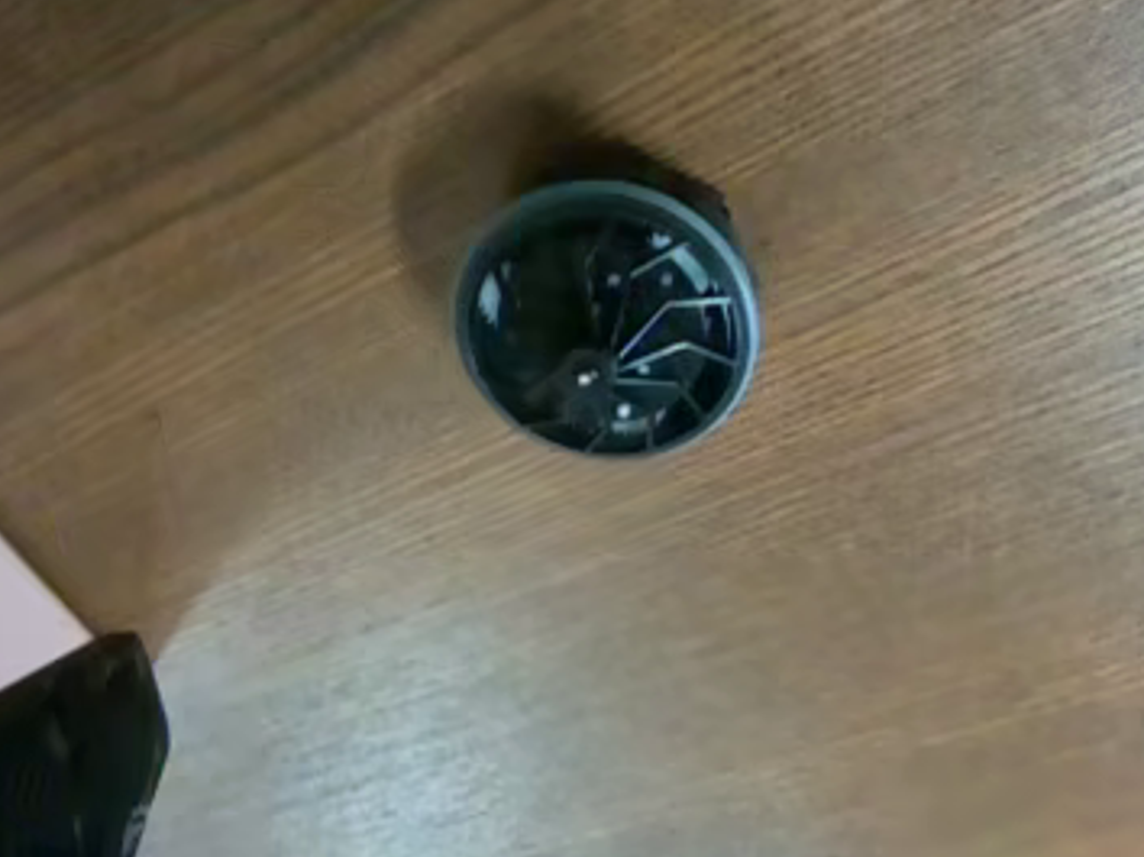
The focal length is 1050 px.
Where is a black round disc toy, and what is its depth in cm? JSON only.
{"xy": [605, 315], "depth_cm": 17.4}
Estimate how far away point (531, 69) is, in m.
0.18
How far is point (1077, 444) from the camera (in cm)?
20.3
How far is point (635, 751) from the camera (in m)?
0.25
